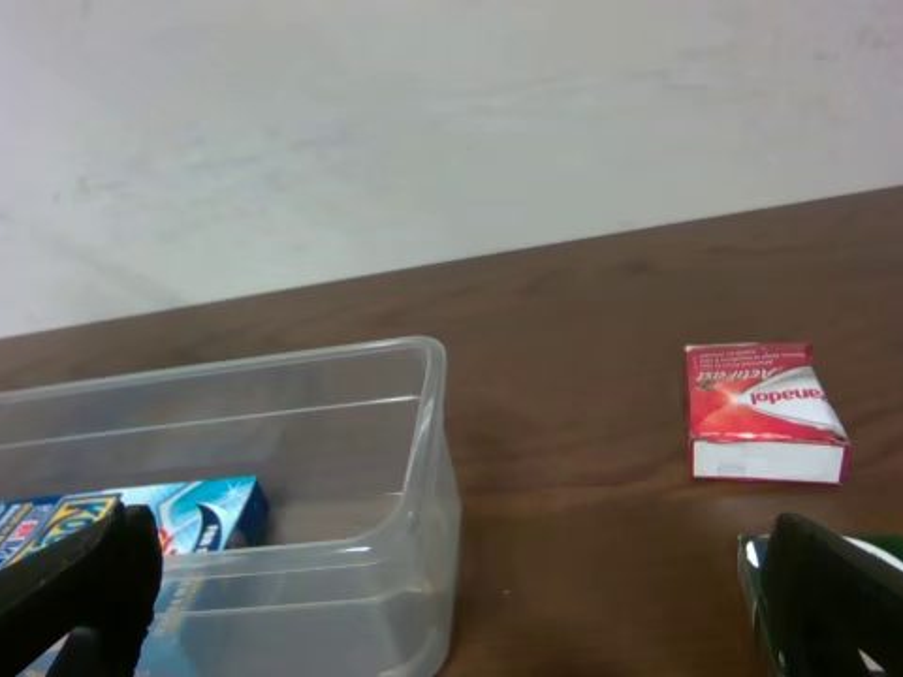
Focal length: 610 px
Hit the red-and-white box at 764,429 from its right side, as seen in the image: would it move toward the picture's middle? yes
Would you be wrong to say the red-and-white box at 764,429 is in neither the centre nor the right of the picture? yes
